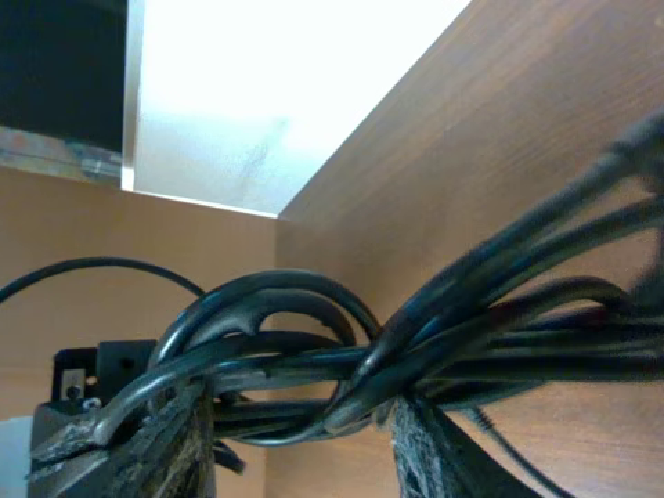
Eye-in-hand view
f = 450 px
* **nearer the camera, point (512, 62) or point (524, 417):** point (524, 417)
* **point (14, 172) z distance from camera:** 91 cm
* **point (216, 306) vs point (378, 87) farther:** point (378, 87)
